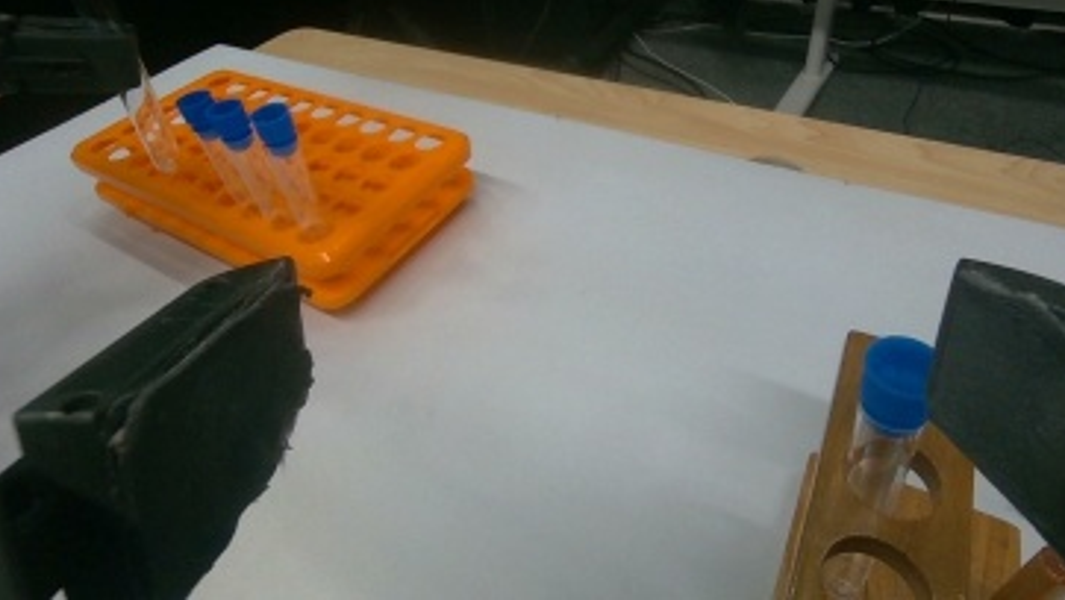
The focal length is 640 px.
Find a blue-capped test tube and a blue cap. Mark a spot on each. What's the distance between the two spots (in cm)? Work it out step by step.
Blue-capped test tube: pixel (272, 119), depth ≈ 26.6 cm
Blue cap: pixel (898, 357), depth ≈ 13.8 cm
Gap across the image ≈ 20.6 cm
Depth gap = 26.6 - 13.8 = 12.8 cm
Total distance = √(gap across the image² + depth gap²) = √(20.6² + 12.8²) = 24.3 cm
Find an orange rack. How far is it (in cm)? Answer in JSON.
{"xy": [392, 177], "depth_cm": 34.6}
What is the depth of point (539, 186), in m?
0.408
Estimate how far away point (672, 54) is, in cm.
189.8
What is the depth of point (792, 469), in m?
0.251
